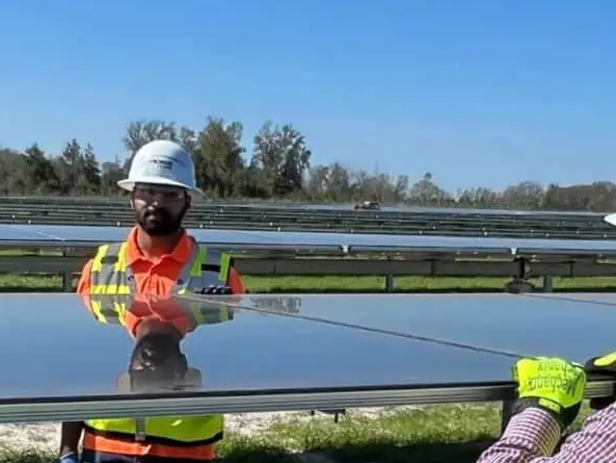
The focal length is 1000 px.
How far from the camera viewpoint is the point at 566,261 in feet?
56.9

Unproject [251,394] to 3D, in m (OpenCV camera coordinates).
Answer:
(-0.12, 0.36, 2.19)

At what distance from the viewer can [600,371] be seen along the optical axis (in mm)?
2285

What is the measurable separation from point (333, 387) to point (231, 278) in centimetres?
193

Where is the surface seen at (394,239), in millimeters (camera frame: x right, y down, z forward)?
(1561, 152, 18010)

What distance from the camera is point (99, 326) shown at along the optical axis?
10.8 feet

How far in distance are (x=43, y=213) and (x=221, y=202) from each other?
50.7 ft

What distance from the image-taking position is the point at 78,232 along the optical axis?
16.6 metres

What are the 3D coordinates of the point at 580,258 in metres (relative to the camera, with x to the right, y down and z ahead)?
(4.72, 0.47, 17.23)

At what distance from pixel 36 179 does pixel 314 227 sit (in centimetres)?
3018

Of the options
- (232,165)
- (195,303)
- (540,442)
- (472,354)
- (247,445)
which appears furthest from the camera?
(232,165)

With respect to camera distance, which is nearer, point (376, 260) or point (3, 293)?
point (3, 293)

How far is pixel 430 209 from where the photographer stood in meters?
42.5

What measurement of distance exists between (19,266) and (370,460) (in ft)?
23.1

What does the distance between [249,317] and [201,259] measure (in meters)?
0.44

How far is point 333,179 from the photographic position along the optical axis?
197 ft

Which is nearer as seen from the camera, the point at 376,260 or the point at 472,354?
the point at 472,354

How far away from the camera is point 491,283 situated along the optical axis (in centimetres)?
2072

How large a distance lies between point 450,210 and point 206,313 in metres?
39.7

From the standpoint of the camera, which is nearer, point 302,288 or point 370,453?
point 370,453

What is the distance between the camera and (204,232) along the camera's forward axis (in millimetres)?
17471

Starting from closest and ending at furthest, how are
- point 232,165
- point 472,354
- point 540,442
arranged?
point 540,442, point 472,354, point 232,165

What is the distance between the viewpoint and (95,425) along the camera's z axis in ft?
10.6
